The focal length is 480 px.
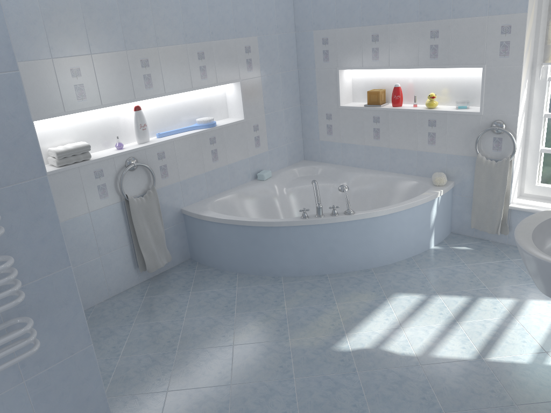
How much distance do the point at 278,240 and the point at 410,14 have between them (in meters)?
1.99

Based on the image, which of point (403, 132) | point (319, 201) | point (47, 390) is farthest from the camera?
point (403, 132)

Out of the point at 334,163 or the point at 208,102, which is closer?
the point at 208,102

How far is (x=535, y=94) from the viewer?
134 inches

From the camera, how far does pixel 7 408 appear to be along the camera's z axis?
5.26 ft

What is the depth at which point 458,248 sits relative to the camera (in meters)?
3.70

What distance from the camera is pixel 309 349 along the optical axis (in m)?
2.70

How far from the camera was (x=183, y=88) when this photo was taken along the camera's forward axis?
11.8 feet

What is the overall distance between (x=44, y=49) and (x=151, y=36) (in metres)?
0.76

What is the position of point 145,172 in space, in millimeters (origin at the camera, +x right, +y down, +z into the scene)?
(-953, -250, 3484)

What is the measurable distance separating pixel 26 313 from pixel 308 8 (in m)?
3.55

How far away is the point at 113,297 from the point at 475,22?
10.6ft

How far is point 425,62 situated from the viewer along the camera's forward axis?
366 centimetres

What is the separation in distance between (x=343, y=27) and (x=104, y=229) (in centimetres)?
254

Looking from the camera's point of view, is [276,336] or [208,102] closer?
[276,336]

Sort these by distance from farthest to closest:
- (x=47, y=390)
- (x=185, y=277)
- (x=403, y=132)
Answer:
1. (x=403, y=132)
2. (x=185, y=277)
3. (x=47, y=390)

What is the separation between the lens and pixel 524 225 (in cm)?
203

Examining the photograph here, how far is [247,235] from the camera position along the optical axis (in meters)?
3.48

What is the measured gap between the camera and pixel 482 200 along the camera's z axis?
3.64 meters

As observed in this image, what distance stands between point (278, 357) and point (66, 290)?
1.35 metres

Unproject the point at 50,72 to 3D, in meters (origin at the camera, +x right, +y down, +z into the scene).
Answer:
(-1.36, -0.81, 2.88)

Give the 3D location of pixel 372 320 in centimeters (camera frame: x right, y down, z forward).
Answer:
(59, 70, 292)

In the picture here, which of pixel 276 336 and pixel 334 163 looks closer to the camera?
pixel 276 336
